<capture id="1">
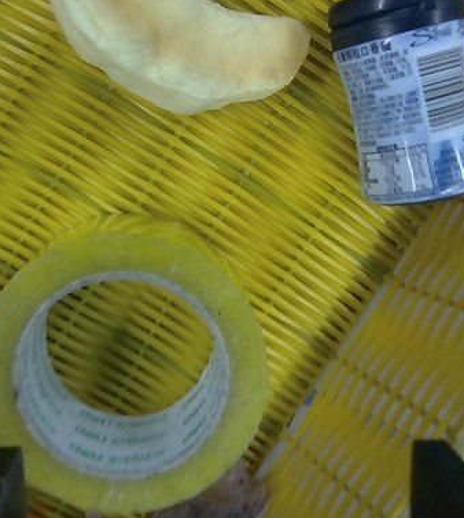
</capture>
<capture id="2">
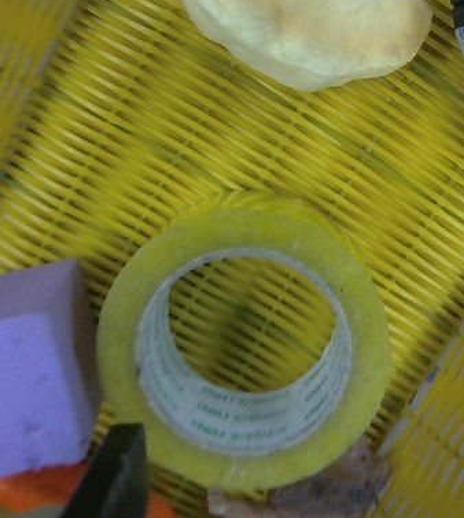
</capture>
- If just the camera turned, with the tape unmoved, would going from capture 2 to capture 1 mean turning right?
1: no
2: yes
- 2
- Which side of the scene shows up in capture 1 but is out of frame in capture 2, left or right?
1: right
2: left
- 1
